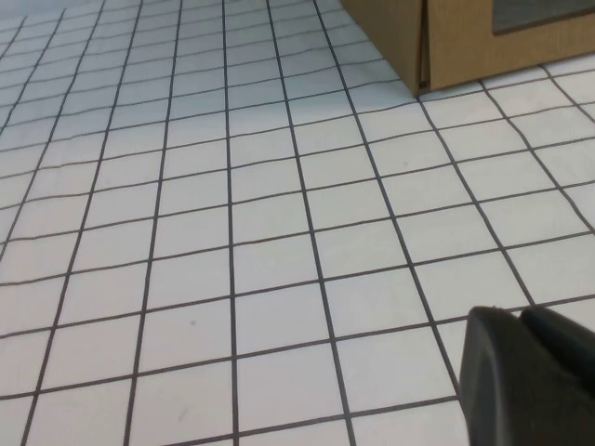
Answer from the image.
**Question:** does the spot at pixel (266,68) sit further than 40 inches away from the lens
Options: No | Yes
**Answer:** No

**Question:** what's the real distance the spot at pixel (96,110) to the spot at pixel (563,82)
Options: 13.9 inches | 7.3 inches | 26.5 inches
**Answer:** 13.9 inches

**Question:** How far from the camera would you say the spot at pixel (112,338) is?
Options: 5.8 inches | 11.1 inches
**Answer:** 11.1 inches

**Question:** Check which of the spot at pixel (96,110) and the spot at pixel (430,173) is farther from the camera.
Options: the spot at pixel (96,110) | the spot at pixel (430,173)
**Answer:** the spot at pixel (96,110)

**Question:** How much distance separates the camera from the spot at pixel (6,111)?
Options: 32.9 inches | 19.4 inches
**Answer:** 19.4 inches

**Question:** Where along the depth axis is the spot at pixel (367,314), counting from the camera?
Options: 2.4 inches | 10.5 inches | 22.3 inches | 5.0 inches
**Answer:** 10.5 inches

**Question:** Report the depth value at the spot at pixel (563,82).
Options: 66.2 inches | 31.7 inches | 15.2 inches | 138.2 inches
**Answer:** 15.2 inches

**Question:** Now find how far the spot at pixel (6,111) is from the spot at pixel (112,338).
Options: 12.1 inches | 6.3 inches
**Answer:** 12.1 inches

